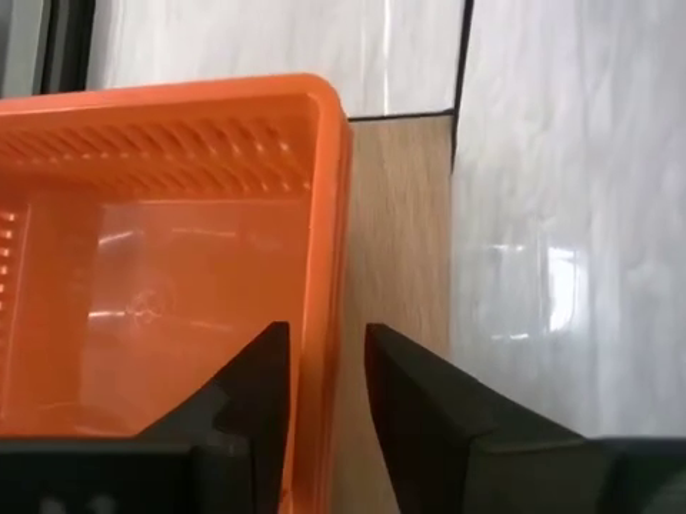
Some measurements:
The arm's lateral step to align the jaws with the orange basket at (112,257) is 7.7 centimeters left.
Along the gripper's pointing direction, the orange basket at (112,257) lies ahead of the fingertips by 6.9 centimeters.
